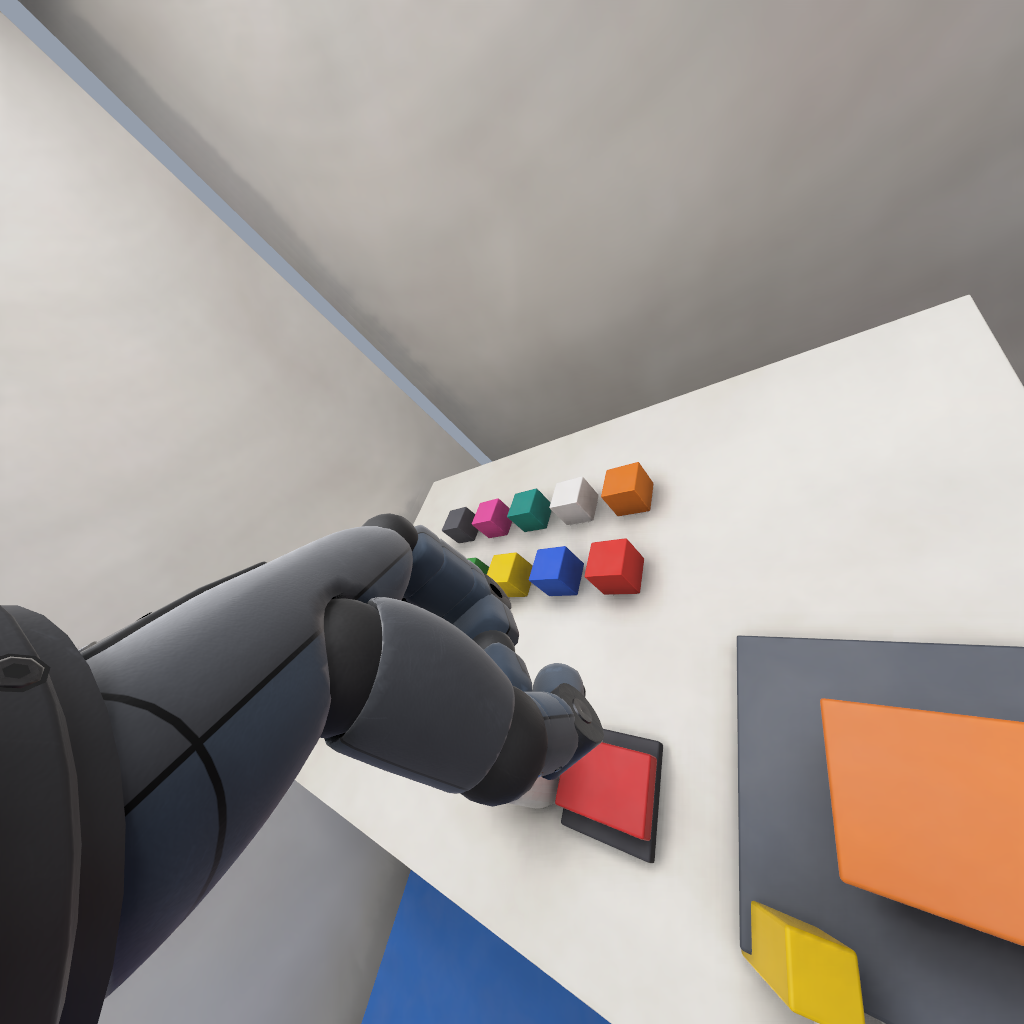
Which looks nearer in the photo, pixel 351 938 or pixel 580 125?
pixel 580 125

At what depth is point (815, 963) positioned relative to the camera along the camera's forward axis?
18.8 cm

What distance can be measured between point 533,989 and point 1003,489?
75.6 cm

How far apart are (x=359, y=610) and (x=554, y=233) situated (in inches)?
32.06

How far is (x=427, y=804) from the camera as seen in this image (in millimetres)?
446

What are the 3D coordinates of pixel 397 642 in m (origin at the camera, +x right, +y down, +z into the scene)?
(-0.020, 0.022, 0.068)

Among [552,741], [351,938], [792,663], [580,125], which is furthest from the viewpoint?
[351,938]

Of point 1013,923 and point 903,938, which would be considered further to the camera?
point 903,938

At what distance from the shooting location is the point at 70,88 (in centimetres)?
62.6

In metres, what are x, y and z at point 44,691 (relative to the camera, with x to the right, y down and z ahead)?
(-0.040, 0.015, 0.034)

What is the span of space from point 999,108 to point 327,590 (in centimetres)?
86.5

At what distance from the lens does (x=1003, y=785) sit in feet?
0.55

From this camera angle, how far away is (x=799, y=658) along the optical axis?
0.959ft

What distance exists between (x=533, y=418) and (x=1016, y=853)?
3.330ft

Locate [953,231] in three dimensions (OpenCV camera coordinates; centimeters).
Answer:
(62.0, -39.4, 55.5)

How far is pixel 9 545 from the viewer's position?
0.51 metres

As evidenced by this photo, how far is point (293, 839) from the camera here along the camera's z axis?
0.68 metres

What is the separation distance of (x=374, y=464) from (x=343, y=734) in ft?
2.96

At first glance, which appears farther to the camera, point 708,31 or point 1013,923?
point 708,31

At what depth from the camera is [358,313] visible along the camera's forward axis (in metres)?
0.96

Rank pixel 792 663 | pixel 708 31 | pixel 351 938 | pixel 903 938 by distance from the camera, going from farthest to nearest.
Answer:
pixel 351 938, pixel 708 31, pixel 792 663, pixel 903 938

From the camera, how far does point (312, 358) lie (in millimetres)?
845

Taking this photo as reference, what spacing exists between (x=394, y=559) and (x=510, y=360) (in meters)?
0.93
